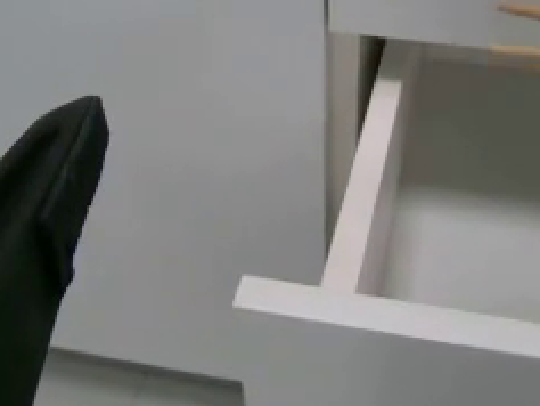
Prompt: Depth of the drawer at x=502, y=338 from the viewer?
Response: I'd estimate 11.8 inches.

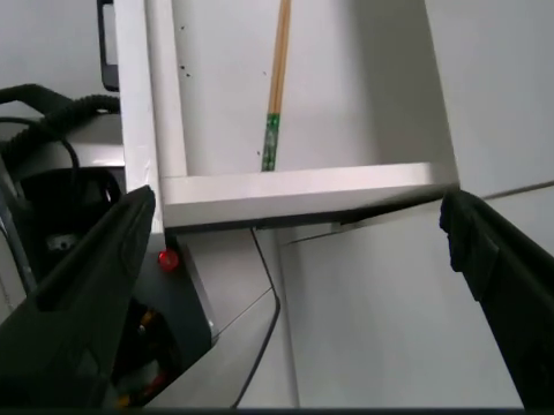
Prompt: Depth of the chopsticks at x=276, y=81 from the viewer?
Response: I'd estimate 16.1 inches.

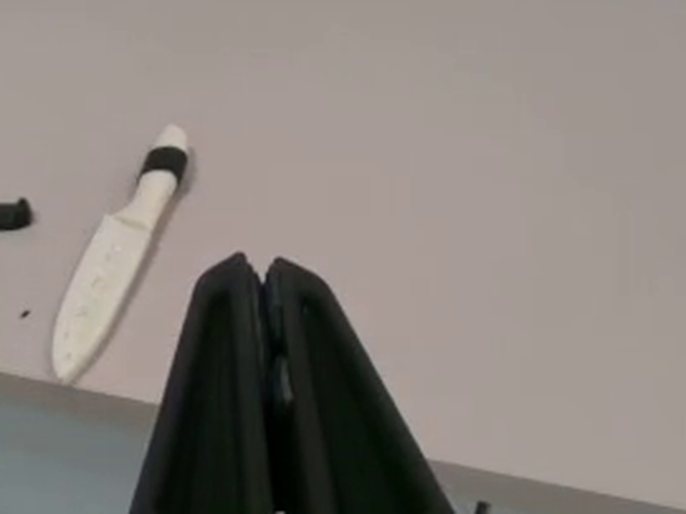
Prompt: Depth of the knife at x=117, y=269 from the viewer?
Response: I'd estimate 14.5 inches.

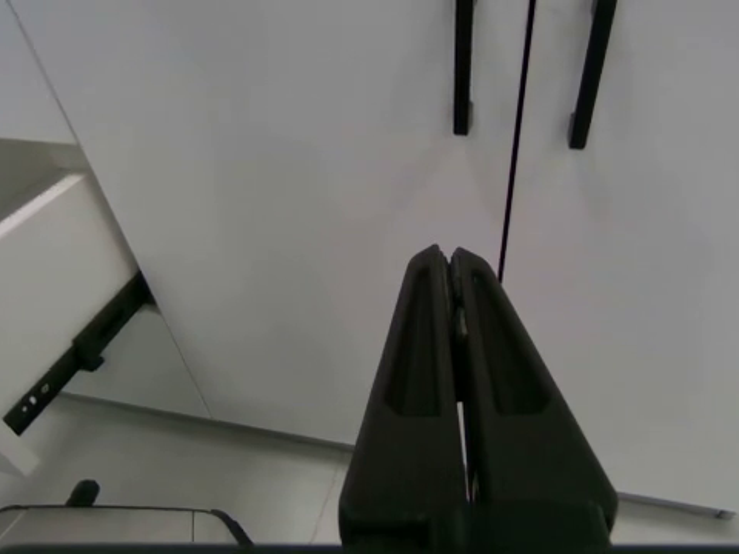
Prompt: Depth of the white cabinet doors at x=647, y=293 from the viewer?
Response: I'd estimate 17.3 inches.

